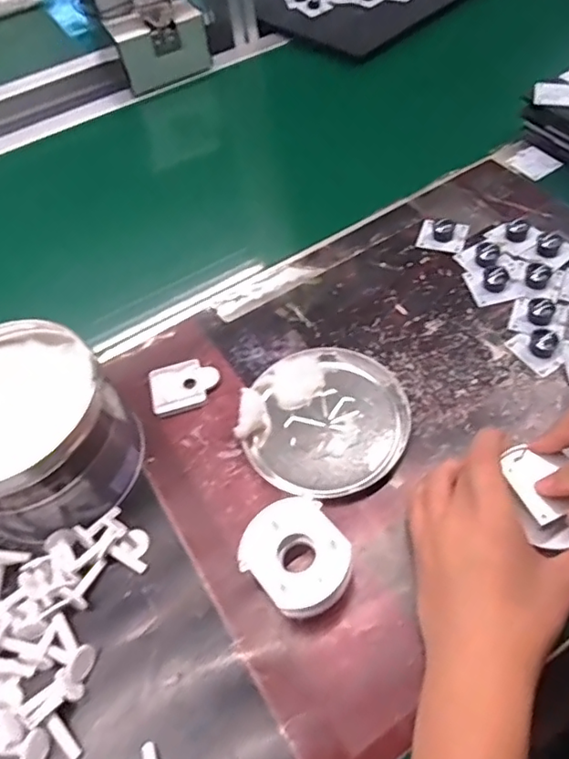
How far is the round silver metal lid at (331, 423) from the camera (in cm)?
45.2
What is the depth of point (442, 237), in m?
0.552
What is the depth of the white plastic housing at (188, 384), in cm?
48.2
